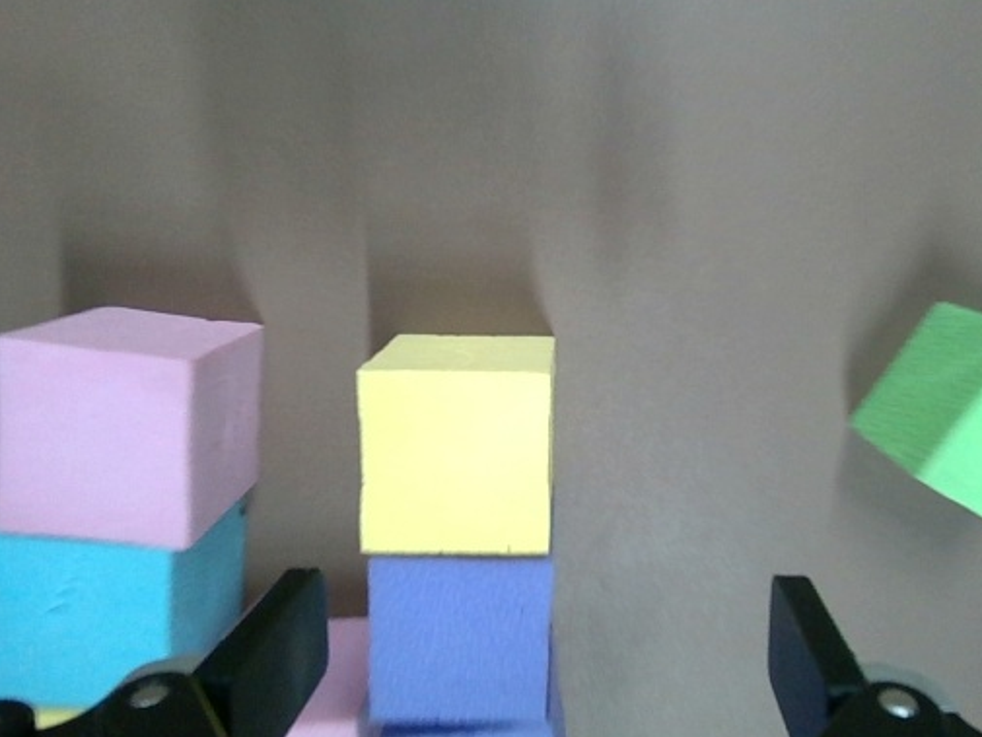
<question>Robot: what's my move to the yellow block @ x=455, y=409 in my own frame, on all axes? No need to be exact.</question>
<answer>left: 32 millimeters, then up: 32 millimeters, then forward: 67 millimeters</answer>
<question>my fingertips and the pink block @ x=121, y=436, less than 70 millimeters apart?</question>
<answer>no</answer>
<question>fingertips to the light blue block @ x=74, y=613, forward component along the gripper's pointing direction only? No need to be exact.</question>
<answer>approx. 71 millimeters</answer>
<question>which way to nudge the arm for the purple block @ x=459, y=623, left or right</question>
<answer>left</answer>
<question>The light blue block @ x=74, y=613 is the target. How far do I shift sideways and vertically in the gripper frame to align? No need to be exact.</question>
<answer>left: 157 millimeters, then down: 35 millimeters</answer>
